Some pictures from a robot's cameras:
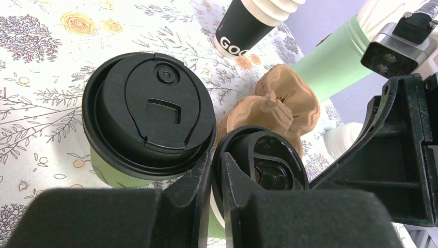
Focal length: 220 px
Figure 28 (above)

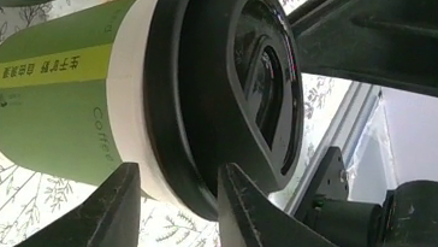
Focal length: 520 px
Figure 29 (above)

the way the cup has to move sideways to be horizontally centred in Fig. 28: left.
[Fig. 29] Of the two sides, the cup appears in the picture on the left.
